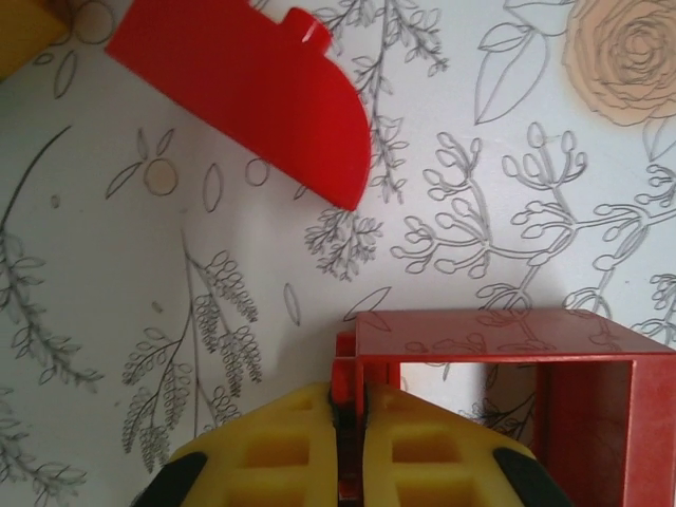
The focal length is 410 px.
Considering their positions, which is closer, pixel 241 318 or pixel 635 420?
pixel 635 420

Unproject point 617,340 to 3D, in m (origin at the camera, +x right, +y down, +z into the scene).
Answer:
(0.054, 0.017, 0.080)

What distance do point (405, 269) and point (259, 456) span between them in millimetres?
54

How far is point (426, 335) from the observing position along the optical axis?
3.39 inches

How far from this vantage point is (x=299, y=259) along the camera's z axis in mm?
101

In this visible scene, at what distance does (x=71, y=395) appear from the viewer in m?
0.102

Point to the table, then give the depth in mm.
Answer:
(137, 317), 101 mm

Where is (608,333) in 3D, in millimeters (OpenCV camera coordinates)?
(56, 16, 85)

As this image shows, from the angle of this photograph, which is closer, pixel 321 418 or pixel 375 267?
pixel 321 418

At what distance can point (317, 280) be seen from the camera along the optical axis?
0.102 metres

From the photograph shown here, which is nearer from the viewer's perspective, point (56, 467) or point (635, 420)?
point (635, 420)

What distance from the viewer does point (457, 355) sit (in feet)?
0.250

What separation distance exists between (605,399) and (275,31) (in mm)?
92

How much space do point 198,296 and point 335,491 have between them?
6.2 cm

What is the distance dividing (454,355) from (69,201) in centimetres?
9.4

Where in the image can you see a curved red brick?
(254,90)

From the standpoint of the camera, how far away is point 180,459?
0.061 meters

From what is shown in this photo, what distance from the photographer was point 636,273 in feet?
0.349

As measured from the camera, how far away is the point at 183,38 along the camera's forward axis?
0.065 meters
